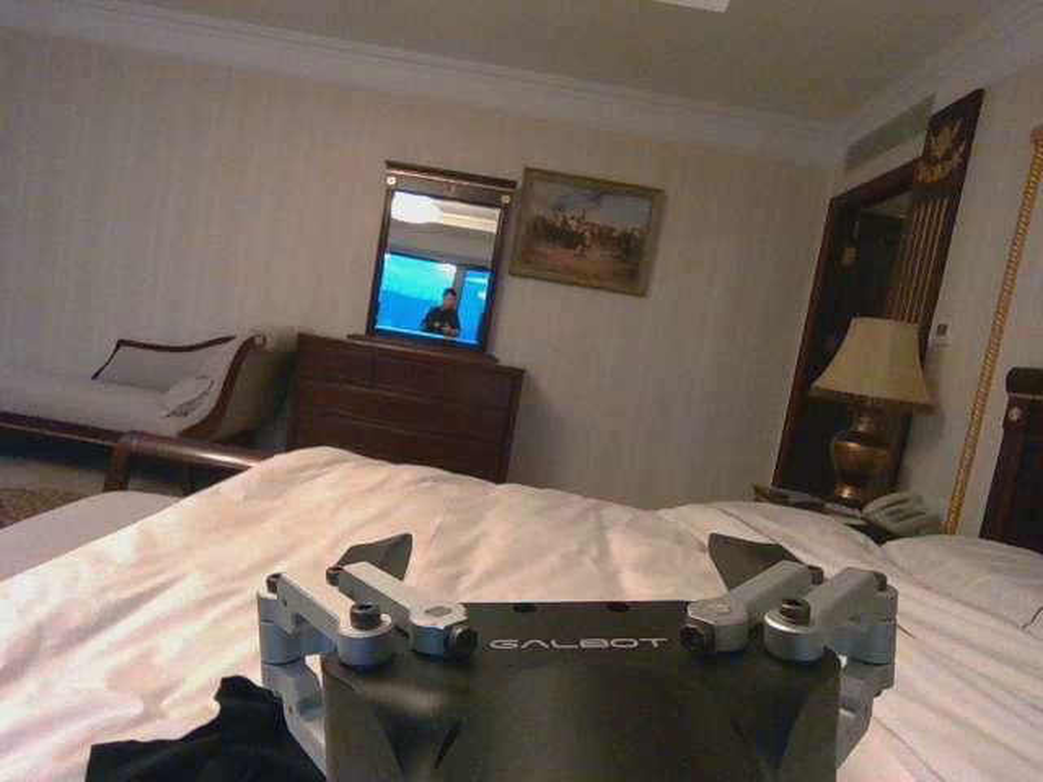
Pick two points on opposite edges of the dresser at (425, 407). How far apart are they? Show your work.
Actual span ≈ 110.7 cm
Endpoints: (294, 385), (514, 422)
Span in the image = √((514 - 294)² + (422 - 385)²) = 223 px
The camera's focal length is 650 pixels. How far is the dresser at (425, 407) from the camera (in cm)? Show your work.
Depth = focal length · actual span / span in the image = 650 · 110.7 / 223 = 322.7 cm
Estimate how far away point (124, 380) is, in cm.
356.1
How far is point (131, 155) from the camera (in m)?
3.551
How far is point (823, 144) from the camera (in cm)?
358.4
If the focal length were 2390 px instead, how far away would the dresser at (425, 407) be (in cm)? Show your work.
Depth = focal length · actual span / span in the image = 2390 · 110.7 / 223 = 1186.4 cm
